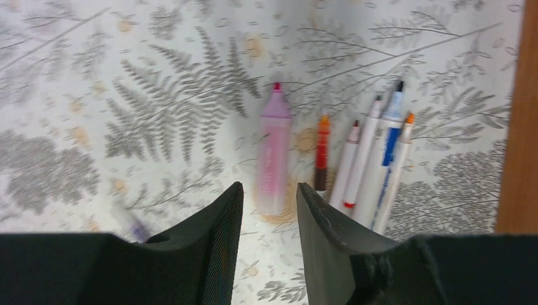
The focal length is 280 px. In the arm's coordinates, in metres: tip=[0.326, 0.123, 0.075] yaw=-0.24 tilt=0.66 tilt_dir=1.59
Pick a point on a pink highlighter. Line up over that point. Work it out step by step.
Pink highlighter: at (271, 160)
Where the gripper would land: (286, 161)
Error right in the image ≈ -0.010 m
Error up in the image ≈ 0.001 m
Image right, in the arm's axes = (cos(yaw), sin(yaw)) = (cos(-0.24), sin(-0.24)) = (0.971, -0.238)
Image up, in the arm's axes = (-sin(yaw), cos(yaw)) = (0.238, 0.971)
Move = error right × image right + error up × image up = -0.010 × (0.971, -0.238) + 0.001 × (0.238, 0.971) = (-0.009, 0.003) m
Target = tip + move = (0.326, 0.123) + (-0.009, 0.003) = (0.317, 0.126) m
Distance to move = √((-0.009)² + 0.003²) = 0.009 m
Lined up before the move (within 0.02 m)? 0.009 < 0.02, so yes
